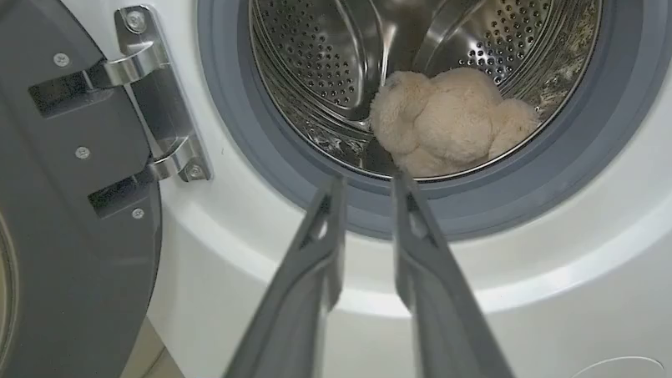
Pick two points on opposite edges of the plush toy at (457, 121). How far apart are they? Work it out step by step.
Physical size ≈ 18.4 cm
Endpoints: (372, 127), (536, 116)
Apparent size = √((536 - 372)² + (127 - 116)²) = 164 px
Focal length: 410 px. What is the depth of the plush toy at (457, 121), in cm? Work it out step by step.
Distance from the camera = focal length · physical size / apparent size = 410 · 18.4 / 164 = 46.0 cm
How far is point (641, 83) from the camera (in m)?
0.297
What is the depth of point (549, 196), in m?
0.349
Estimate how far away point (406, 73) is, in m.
0.475
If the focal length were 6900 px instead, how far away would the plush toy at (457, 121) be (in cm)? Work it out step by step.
Distance from the camera = focal length · physical size / apparent size = 6900 · 18.4 / 164 = 774.1 cm
